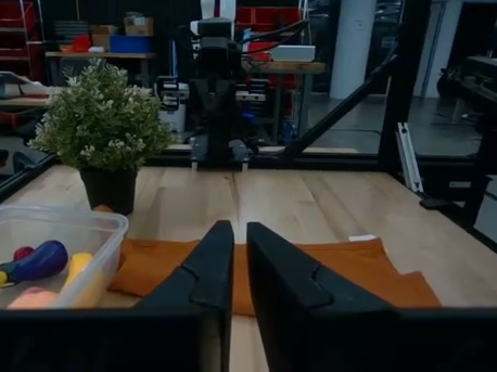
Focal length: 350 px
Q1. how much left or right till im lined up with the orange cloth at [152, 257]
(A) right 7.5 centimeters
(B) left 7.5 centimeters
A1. (B)

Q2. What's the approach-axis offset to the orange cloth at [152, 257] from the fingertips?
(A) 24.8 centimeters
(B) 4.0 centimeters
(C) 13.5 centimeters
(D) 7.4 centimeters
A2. (A)

